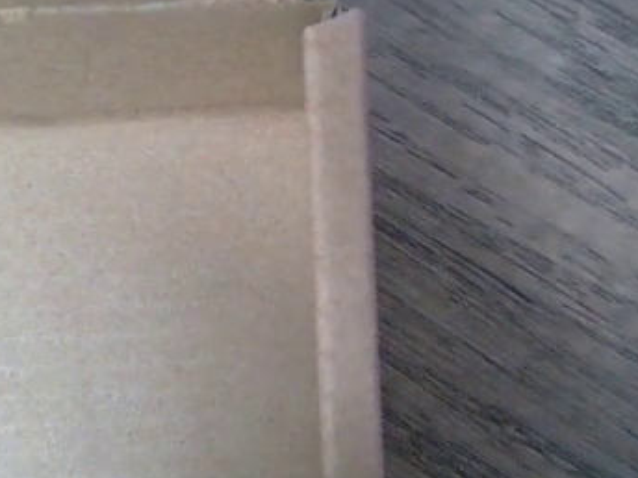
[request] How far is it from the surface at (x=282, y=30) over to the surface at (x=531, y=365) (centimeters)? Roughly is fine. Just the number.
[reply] 5
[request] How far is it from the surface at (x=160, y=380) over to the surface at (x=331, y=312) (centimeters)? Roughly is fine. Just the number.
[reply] 4
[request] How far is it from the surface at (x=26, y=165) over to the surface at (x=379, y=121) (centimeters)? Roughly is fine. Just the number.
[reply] 5
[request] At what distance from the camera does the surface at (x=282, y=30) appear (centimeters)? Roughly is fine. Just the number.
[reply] 8
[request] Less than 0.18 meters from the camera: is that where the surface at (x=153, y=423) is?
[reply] Yes.
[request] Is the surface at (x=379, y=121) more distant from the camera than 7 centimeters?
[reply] Yes.
